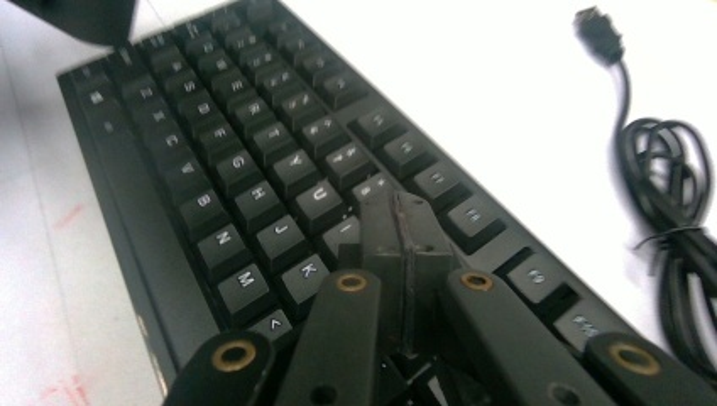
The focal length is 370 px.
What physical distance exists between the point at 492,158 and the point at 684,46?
149mm

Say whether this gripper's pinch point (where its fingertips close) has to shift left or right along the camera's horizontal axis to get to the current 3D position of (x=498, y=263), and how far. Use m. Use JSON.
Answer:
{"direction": "right", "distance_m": 0.038}

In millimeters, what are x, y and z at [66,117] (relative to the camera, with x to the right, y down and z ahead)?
(-156, -46, 196)

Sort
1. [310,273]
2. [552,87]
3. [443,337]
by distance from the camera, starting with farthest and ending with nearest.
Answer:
[552,87] → [310,273] → [443,337]

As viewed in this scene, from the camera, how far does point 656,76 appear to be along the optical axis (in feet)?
0.652

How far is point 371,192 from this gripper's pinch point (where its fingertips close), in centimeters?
2.7

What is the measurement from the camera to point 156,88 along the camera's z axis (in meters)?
0.177

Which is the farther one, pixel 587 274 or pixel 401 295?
pixel 587 274

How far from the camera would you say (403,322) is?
7.8 centimetres

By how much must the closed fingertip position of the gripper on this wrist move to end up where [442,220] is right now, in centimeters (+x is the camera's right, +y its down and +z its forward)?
(2.1, 0.0, 2.0)

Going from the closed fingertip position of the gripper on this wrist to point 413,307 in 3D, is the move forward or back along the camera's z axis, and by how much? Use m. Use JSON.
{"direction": "back", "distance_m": 0.035}

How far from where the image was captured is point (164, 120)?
165 millimetres

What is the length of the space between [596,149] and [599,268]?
6.2 centimetres

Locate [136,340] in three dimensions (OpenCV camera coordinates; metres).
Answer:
(-0.080, 0.050, 0.132)

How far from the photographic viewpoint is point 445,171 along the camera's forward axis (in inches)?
5.50

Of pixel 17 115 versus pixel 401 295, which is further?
pixel 17 115

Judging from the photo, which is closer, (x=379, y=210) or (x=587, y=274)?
(x=379, y=210)

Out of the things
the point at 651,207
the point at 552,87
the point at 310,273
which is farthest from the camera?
the point at 552,87

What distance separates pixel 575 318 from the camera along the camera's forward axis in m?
0.110

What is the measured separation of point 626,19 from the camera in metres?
0.227

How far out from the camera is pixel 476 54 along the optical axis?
0.212 metres

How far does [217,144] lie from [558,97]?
0.564 feet

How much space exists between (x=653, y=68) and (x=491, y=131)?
0.354 feet

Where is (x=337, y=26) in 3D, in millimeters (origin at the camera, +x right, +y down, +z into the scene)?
(-13, -111, 230)

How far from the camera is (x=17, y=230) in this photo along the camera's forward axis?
15.9 centimetres

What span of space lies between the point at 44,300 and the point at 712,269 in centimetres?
24.5

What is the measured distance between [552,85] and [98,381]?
0.791ft
